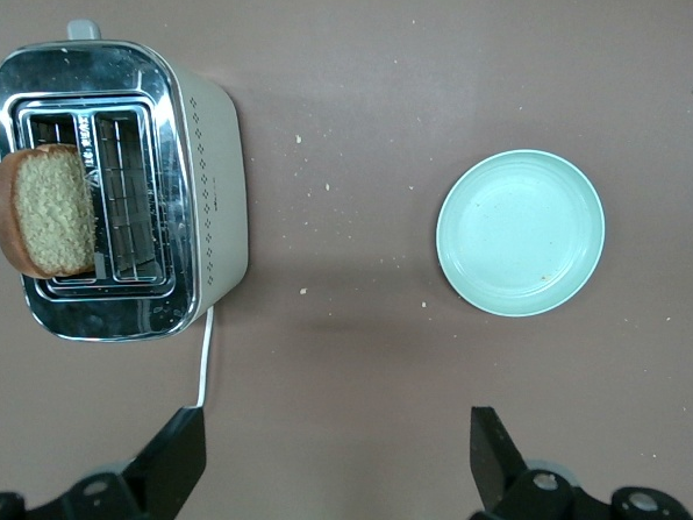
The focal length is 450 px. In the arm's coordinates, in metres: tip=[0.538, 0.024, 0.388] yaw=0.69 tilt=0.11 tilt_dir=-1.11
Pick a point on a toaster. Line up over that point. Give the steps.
Toaster: at (152, 129)
Spot straight below the gripper: (366, 235)
Offset right in the image ≈ -0.162 m
Offset up in the image ≈ 0.118 m
Image right, in the arm's axes = (cos(yaw), sin(yaw)) = (cos(0.69), sin(0.69)) = (0.771, 0.637)
Image up, in the arm's axes = (-sin(yaw), cos(yaw)) = (-0.637, 0.771)
Move = offset right · image right + offset up · image up = -0.162 · (0.771, 0.637) + 0.118 · (-0.637, 0.771) = (-0.200, -0.012) m
Target = tip + move = (0.538, 0.024) + (-0.200, -0.012) = (0.338, 0.012) m
Distance to move = √((-0.200)² + (-0.012)²) = 0.200 m
Lined up already (within 0.02 m)? 0.200 ≥ 0.02, so no
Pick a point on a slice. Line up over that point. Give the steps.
Slice: at (42, 202)
Spot straight below the gripper: (366, 235)
Offset right in the image ≈ -0.242 m
Offset up in the image ≈ 0.064 m
Image right, in the arm's axes = (cos(yaw), sin(yaw)) = (cos(0.69), sin(0.69)) = (0.771, 0.637)
Image up, in the arm's axes = (-sin(yaw), cos(yaw)) = (-0.637, 0.771)
Move = offset right · image right + offset up · image up = -0.242 · (0.771, 0.637) + 0.064 · (-0.637, 0.771) = (-0.227, -0.105) m
Target = tip + move = (0.538, 0.024) + (-0.227, -0.105) = (0.311, -0.081) m
Distance to move = √((-0.227)² + (-0.105)²) = 0.250 m
Lined up already (within 0.02 m)? 0.250 ≥ 0.02, so no
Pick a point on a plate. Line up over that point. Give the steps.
Plate: at (520, 228)
Spot straight below the gripper: (366, 235)
Offset right in the image ≈ 0.184 m
Offset up in the image ≈ 0.006 m
Image right, in the arm's axes = (cos(yaw), sin(yaw)) = (cos(0.69), sin(0.69)) = (0.771, 0.637)
Image up, in the arm's axes = (-sin(yaw), cos(yaw)) = (-0.637, 0.771)
Move = offset right · image right + offset up · image up = 0.184 · (0.771, 0.637) + 0.006 · (-0.637, 0.771) = (0.138, 0.122) m
Target = tip + move = (0.538, 0.024) + (0.138, 0.122) = (0.676, 0.146) m
Distance to move = √(0.138² + 0.122²) = 0.184 m
Lined up already (within 0.02 m)? 0.184 ≥ 0.02, so no
